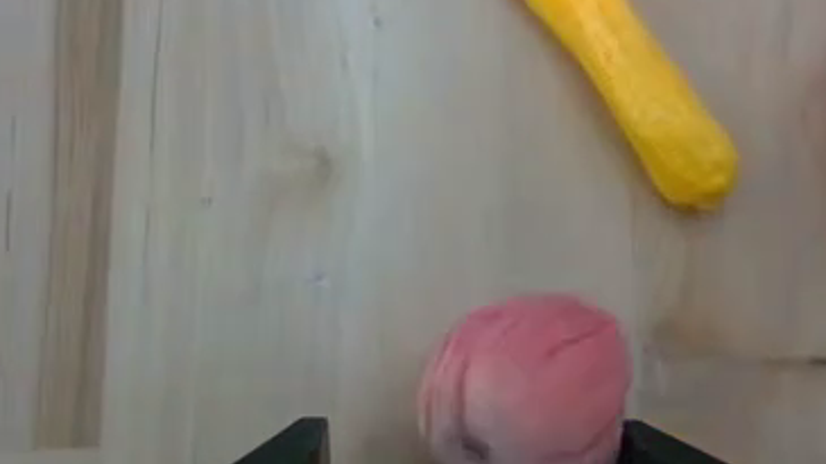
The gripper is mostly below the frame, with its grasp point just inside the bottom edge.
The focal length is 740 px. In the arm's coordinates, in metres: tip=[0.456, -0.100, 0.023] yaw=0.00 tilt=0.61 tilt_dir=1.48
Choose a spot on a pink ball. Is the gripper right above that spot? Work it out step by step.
Pink ball: pixel (526, 379)
Spot straight below the gripper: (472, 450)
Error right in the picture ≈ 0.004 m
Error up in the picture ≈ 0.007 m
Picture right, in the arm's axes = (cos(yaw), sin(yaw)) = (cos(0.00), sin(0.00)) = (1.000, 0.000)
Picture up, in the arm's axes = (-sin(yaw), cos(yaw)) = (0.000, 1.000)
Move = error right × picture right + error up × picture up = 0.004 × (1.000, 0.000) + 0.007 × (0.000, 1.000) = (0.004, 0.007) m
Target = tip + move = (0.456, -0.100) + (0.004, 0.007) = (0.460, -0.093) m
Distance to move = √(0.004² + 0.007²) = 0.008 m
Lined up (within 0.02 m)? 0.008 < 0.02, so yes
